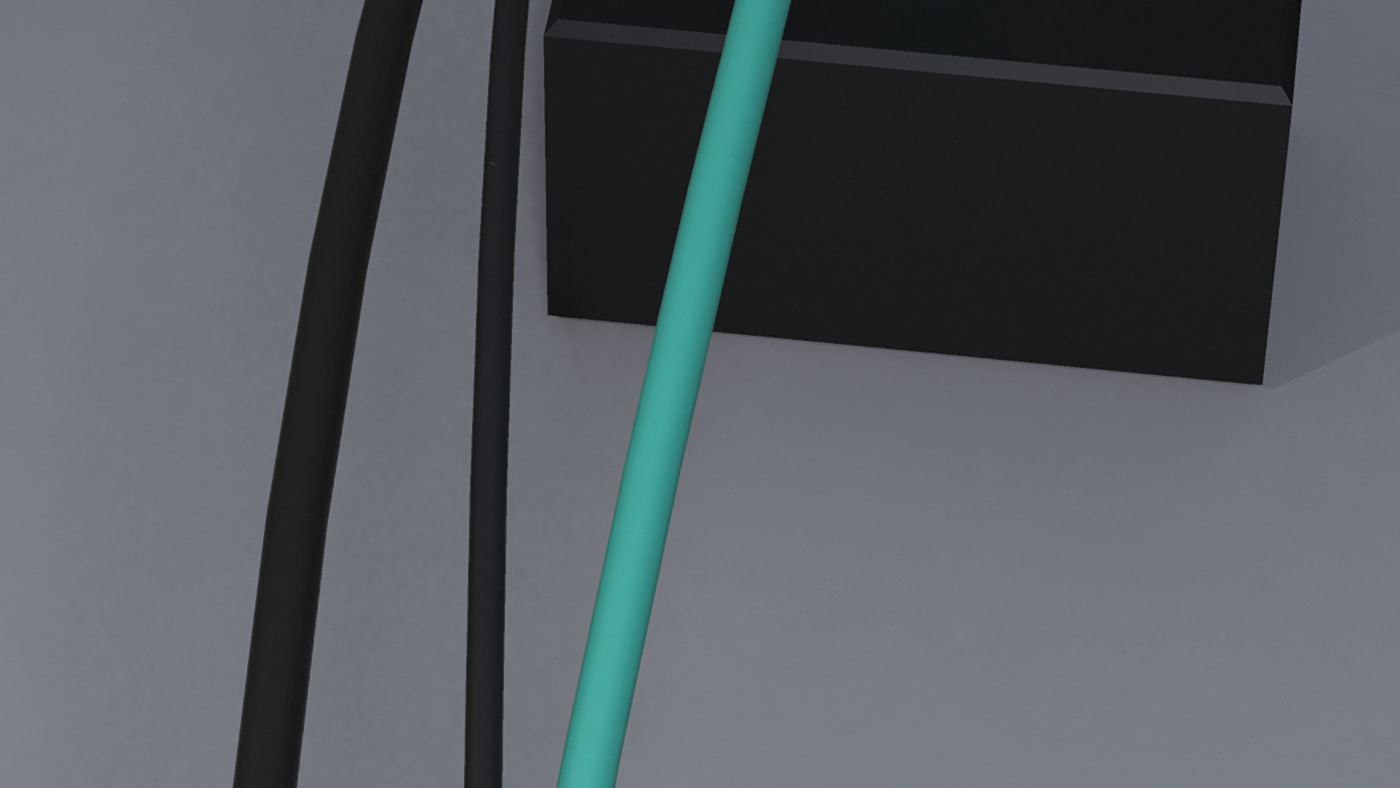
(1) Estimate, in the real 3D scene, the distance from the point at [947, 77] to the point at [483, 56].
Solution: 4.8 inches
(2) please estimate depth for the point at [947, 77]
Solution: 33.9 inches
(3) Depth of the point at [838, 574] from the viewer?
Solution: 34.2 inches
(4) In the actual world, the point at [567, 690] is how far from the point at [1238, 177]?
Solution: 5.1 inches
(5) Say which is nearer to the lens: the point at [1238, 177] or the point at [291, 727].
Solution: The point at [291, 727]
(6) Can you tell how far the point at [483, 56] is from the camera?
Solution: 37.6 inches
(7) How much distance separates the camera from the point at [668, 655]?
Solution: 33.7 inches
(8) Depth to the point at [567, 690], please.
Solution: 33.4 inches
